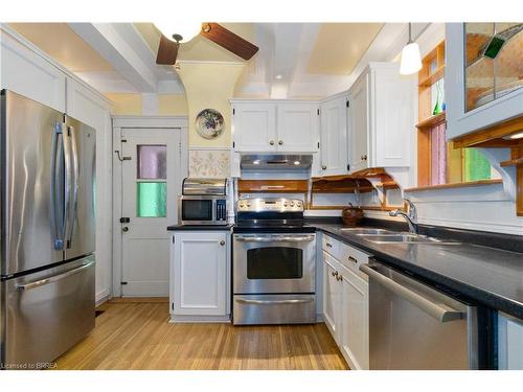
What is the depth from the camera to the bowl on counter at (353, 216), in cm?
305.9
